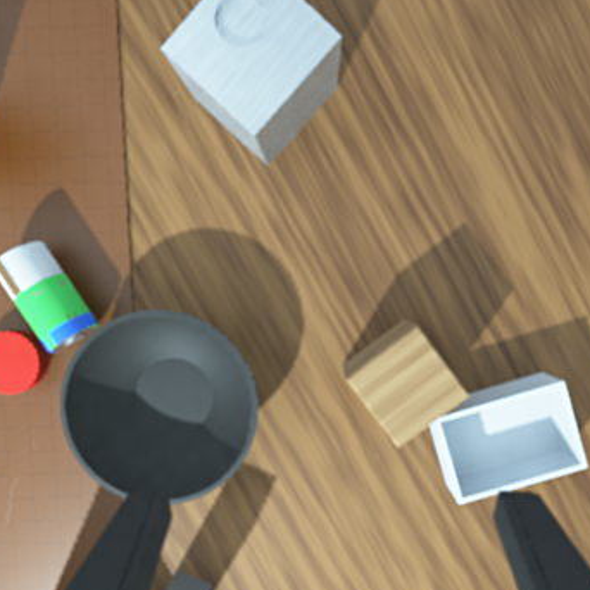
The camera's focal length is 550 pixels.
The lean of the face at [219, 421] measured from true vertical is 57 deg.
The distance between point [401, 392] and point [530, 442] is 11 cm.
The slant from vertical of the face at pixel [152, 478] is 37 deg.
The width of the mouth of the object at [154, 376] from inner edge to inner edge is 11 cm.
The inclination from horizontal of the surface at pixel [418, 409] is 0 deg.
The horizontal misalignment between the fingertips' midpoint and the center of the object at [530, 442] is 13 cm.
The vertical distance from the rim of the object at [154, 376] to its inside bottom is 3 cm.
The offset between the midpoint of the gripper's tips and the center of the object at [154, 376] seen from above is 10 cm.
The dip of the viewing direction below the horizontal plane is 87 deg.
